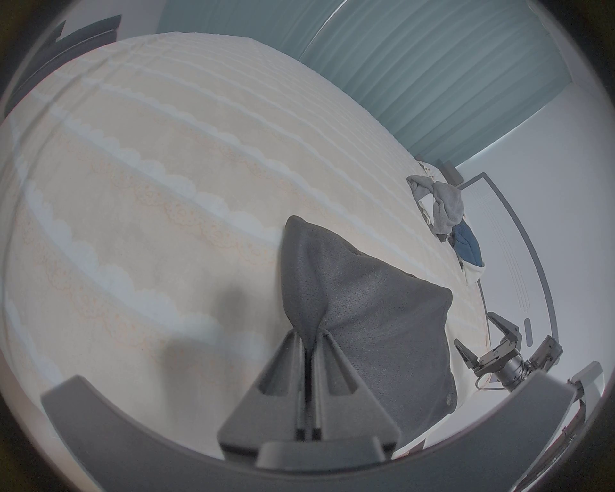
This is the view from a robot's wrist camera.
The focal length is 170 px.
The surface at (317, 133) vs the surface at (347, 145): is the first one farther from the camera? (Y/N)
N
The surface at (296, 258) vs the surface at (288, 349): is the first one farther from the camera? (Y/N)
Y
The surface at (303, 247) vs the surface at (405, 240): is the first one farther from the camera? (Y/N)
N
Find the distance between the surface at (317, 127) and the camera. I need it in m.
0.260
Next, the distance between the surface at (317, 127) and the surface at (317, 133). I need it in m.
0.028
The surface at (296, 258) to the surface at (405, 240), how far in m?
0.235
